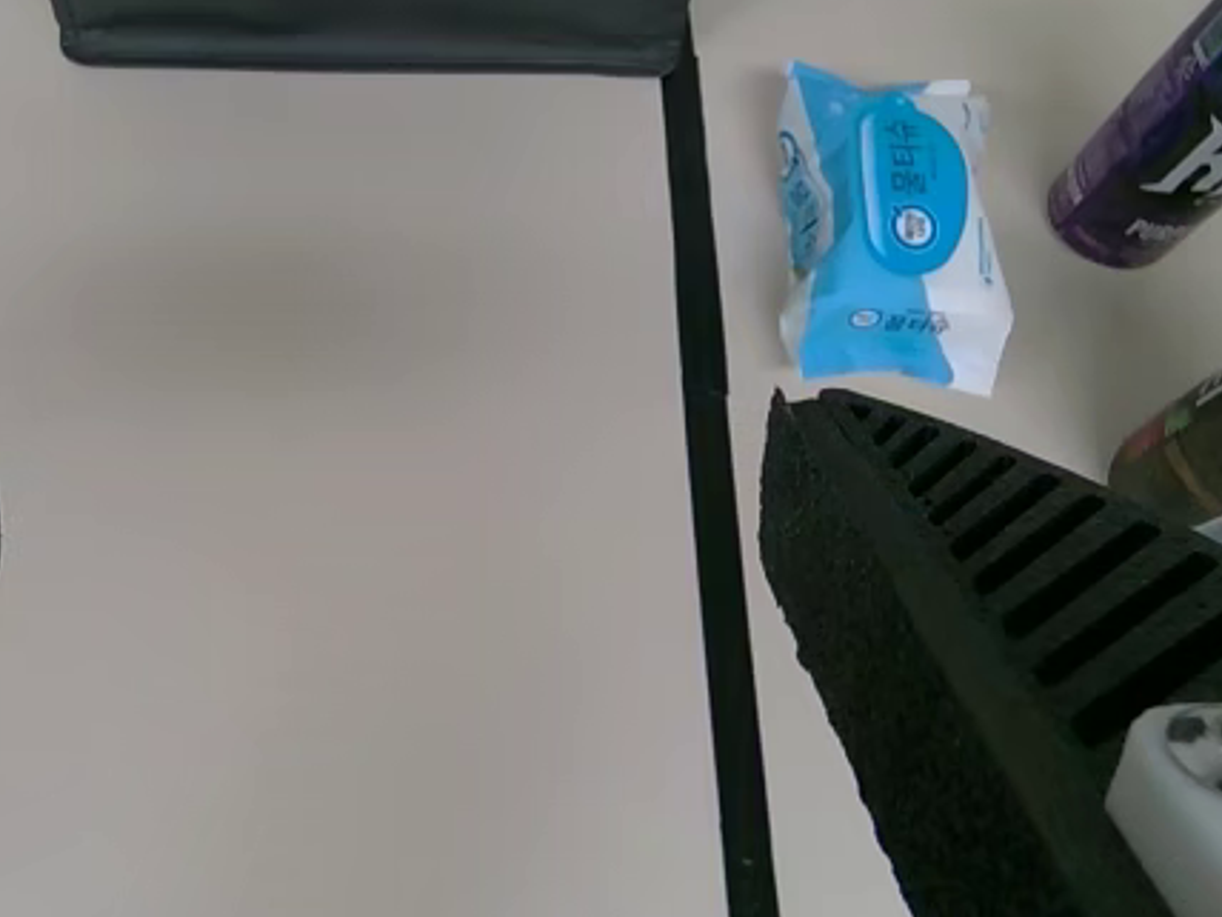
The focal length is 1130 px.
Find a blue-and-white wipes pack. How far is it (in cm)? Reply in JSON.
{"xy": [897, 289], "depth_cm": 44.0}
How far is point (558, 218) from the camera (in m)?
0.509
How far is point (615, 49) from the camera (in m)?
0.535
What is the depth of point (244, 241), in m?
0.502
